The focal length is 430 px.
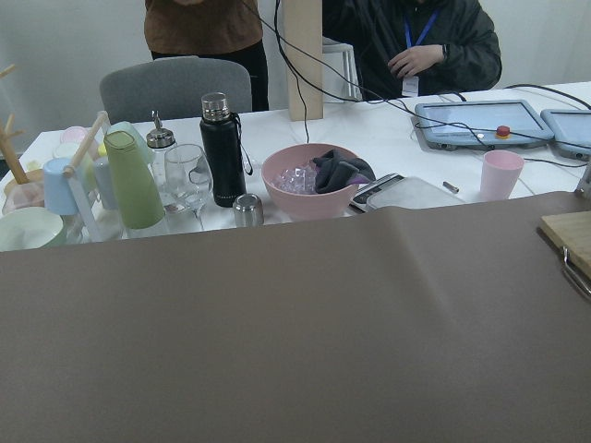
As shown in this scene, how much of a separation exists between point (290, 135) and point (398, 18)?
2.069 feet

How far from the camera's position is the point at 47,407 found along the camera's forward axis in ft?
1.480

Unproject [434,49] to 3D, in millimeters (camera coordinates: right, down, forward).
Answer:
(440, -556, 1364)

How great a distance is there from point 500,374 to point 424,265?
174 mm

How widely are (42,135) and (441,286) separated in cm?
119.7

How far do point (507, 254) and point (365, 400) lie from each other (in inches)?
12.11

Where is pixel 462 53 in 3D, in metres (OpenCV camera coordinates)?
(0.539, -0.552, 1.391)

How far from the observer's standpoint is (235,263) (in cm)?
61.1

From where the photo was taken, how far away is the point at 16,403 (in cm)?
45.6

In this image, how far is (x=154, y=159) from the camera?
82.9cm

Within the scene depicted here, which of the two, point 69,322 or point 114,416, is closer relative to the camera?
point 114,416

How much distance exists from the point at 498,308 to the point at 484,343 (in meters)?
0.060

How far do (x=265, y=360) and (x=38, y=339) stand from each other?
0.283 m

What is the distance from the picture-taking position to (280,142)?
44.14 inches

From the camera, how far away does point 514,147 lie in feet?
3.363

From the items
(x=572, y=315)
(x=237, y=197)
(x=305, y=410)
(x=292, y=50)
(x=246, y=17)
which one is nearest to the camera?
(x=305, y=410)

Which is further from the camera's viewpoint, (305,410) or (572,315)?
(572,315)

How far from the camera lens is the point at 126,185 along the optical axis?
66.6 cm

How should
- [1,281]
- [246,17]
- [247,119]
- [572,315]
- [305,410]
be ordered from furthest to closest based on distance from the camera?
[246,17] → [247,119] → [1,281] → [572,315] → [305,410]

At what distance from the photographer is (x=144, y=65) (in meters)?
1.252

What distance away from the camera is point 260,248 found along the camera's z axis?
633mm

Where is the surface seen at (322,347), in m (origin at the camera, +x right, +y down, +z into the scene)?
(0.031, 0.142, 0.494)

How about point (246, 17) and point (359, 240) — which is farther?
point (246, 17)
